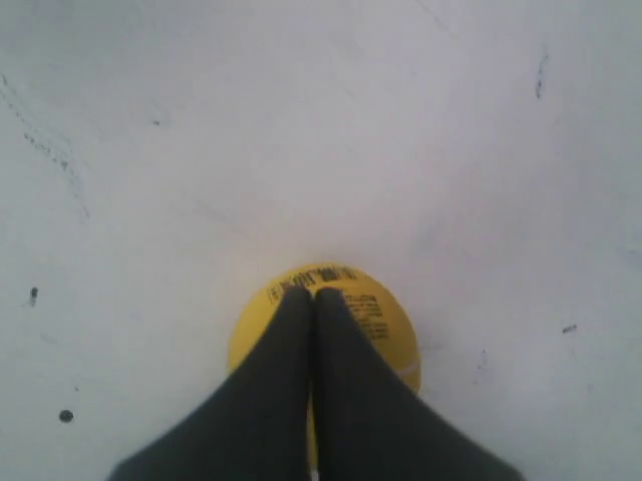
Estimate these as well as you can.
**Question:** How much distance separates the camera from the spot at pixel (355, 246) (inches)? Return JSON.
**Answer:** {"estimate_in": 7.3}

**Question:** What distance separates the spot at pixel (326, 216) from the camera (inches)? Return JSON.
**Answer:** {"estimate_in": 7.1}

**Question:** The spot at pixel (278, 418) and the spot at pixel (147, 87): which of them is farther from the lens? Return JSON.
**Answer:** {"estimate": "spot at pixel (147, 87)"}

